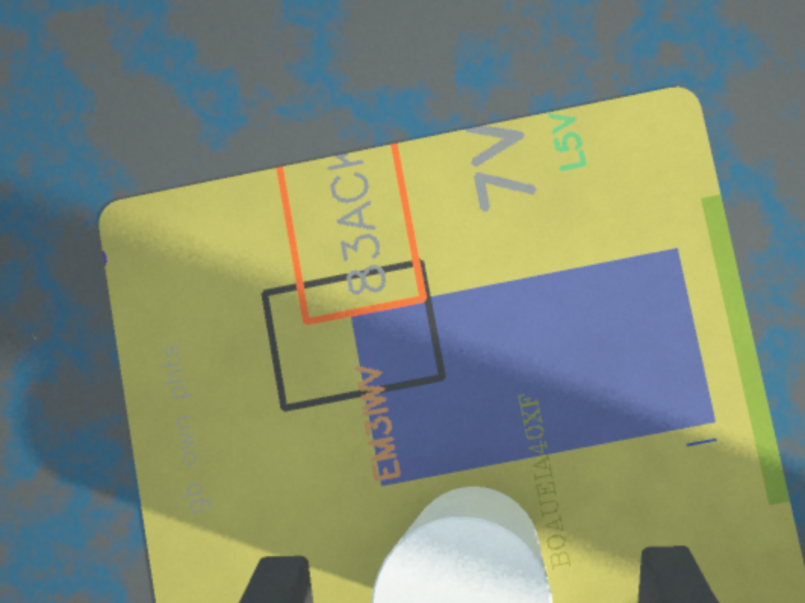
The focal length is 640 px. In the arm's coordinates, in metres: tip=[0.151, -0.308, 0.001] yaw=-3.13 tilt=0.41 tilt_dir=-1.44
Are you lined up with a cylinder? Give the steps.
Cylinder: pixel (463, 597)
Spot straight below the gripper: (482, 554)
Gap right in the picture ≈ -0.005 m
Gap up in the picture ≈ -0.012 m
Picture right, in the arm's axes = (cos(yaw), sin(yaw)) = (cos(-3.13), sin(-3.13)) = (-1.000, -0.012)
Picture up, in the arm's axes = (-sin(yaw), cos(yaw)) = (0.012, -1.000)
Move = gap right × picture right + gap up × picture up = -0.005 × (-1.000, -0.012) + (-0.012) × (0.012, -1.000) = (0.005, 0.012) m
Target = tip + move = (0.151, -0.308) + (0.005, 0.012) = (0.156, -0.296) m
Length of the move = √(0.005² + 0.012²) = 0.013 m
Lined up (within 0.02 m)? 0.013 < 0.02, so yes
